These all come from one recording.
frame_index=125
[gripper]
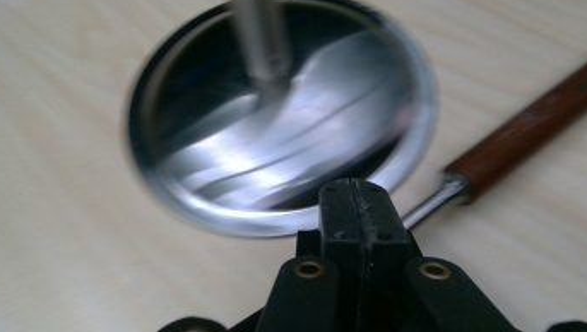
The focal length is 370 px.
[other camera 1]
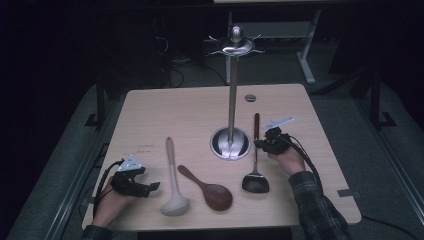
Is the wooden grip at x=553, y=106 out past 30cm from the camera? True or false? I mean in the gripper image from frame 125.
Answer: false
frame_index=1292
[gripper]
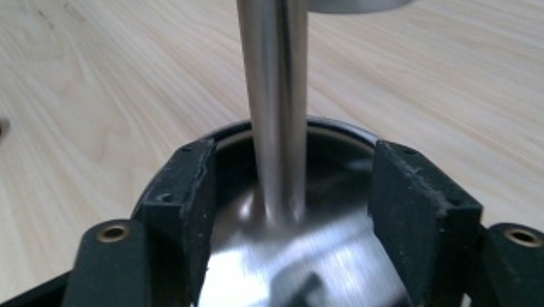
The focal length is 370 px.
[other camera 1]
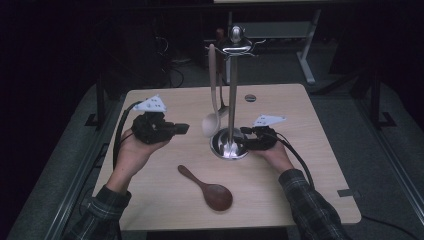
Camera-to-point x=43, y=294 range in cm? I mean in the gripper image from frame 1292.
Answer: About 6.3cm from the camera.
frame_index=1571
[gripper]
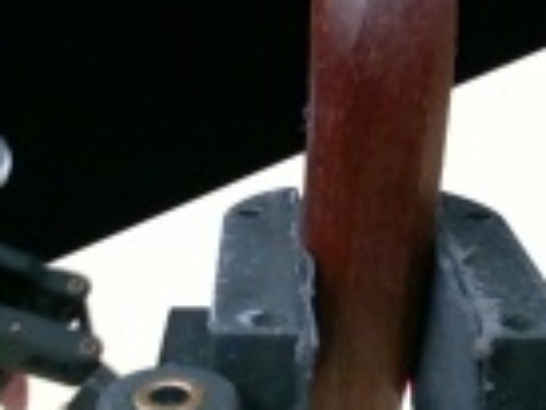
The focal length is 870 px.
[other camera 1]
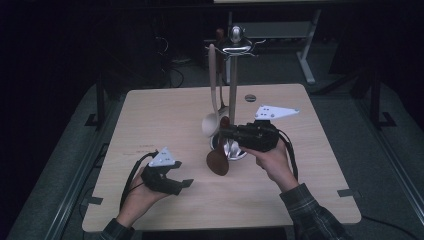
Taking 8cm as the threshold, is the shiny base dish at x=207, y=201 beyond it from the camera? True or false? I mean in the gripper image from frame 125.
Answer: true
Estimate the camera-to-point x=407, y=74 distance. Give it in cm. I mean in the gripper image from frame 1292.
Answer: The depth is 24.8cm.
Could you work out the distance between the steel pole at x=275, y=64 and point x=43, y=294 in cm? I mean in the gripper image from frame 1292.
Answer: That's roughly 6.4cm.
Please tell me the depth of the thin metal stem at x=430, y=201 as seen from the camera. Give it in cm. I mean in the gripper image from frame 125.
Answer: The thin metal stem at x=430, y=201 sits about 14.2cm away.
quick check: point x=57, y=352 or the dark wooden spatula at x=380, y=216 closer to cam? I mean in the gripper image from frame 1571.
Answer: Looks like the dark wooden spatula at x=380, y=216.
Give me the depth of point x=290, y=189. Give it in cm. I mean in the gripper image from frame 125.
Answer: It's about 15.3cm away.
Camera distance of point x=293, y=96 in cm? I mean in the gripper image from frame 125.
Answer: Point x=293, y=96 sits about 16.9cm away.
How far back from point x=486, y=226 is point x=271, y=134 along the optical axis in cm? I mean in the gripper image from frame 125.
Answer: About 2.3cm.
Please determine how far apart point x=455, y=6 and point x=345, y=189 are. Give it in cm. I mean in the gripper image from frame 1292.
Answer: About 22.8cm.
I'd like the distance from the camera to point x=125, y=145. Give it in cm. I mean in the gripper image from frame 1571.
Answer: About 117.0cm.
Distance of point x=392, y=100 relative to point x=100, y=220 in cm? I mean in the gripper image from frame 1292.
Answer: I get 17.7cm.
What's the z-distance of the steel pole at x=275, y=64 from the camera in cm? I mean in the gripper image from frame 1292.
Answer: 8.4cm.
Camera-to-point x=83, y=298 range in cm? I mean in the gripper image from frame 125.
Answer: Roughly 14.5cm.
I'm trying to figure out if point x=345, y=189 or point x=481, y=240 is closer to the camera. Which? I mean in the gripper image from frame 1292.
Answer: Point x=481, y=240, by the look of it.
